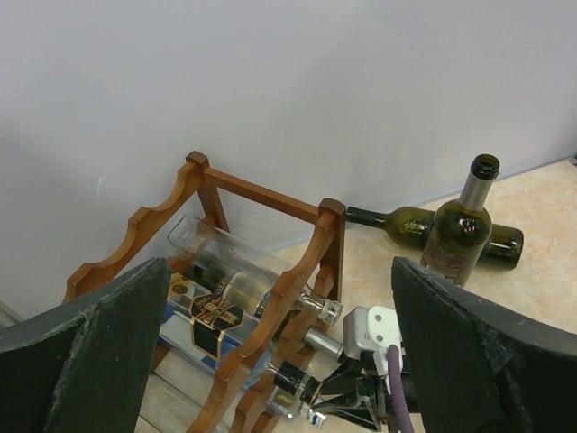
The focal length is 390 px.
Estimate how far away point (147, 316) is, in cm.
12.6
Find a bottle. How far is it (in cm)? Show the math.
Location: (462, 227)
Opposite edges: (443, 203), (491, 228)
Size in pixels = √((491 − 443)² + (228 − 203)²) = 54 px
True size ≈ 6.7 cm
Distance = focal length × true size ÷ size in pixels = 390 × 6.7 ÷ 54 = 48.4 cm
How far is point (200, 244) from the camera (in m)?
0.598
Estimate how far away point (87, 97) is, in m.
0.456
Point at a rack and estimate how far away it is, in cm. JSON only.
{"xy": [201, 179], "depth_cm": 54.4}
